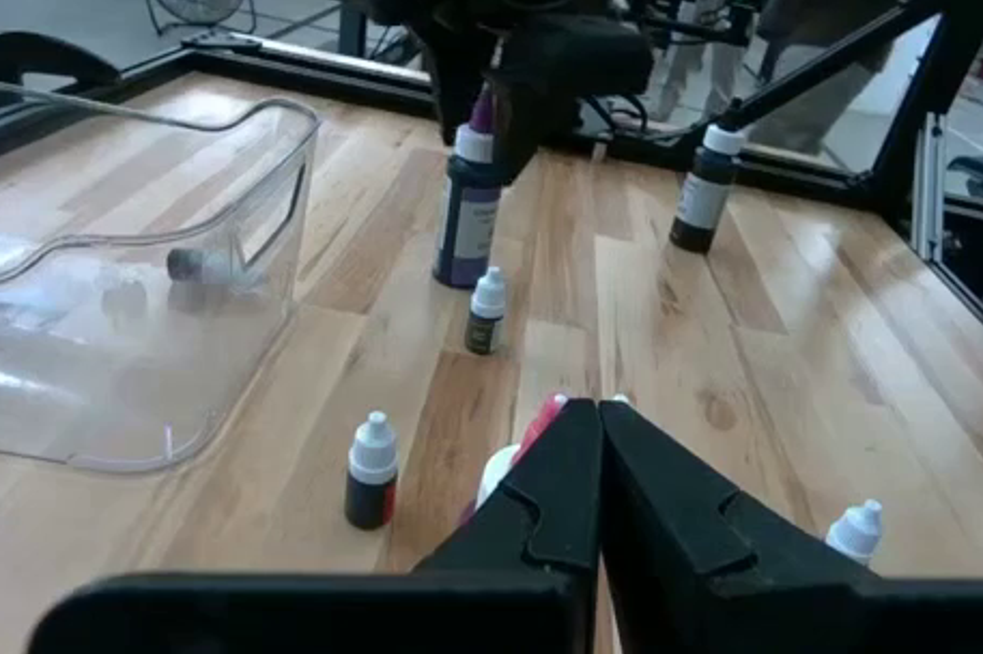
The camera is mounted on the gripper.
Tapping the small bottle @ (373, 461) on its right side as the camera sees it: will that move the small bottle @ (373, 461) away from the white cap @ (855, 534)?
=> yes
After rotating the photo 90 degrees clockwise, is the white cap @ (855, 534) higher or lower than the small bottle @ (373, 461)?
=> lower
